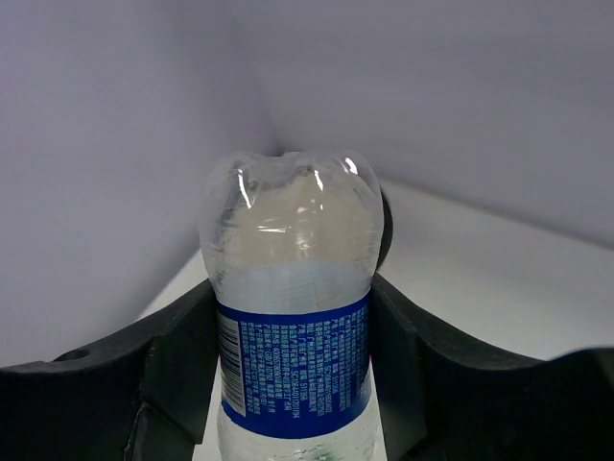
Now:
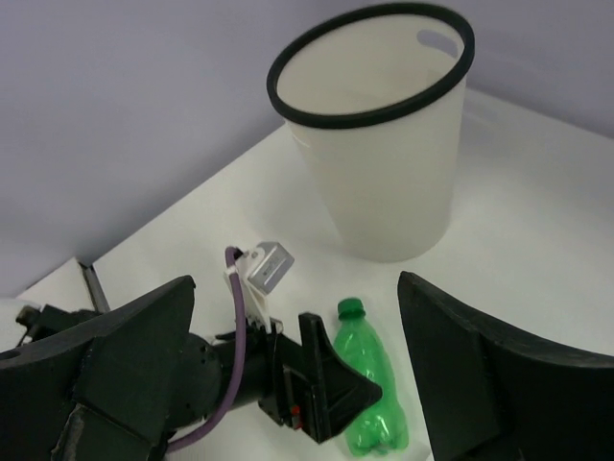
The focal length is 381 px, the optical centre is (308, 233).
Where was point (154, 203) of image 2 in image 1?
hidden
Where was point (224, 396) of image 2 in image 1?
moved
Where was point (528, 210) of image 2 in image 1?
[457, 300]
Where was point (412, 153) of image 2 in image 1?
hidden
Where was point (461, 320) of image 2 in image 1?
on the gripper
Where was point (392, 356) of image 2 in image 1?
out of view
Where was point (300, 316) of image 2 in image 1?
out of view
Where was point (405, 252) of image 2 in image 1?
hidden
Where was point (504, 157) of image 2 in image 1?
[425, 249]
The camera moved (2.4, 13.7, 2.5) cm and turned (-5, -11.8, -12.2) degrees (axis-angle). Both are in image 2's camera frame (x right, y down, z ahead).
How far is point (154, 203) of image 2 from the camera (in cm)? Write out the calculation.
Match in image 1: hidden, so can't triangulate
Depth by eye ~ 71.4 cm
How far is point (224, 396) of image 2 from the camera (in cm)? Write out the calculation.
Match in image 1: it moved, so can't triangulate
Depth by eye ~ 28.0 cm
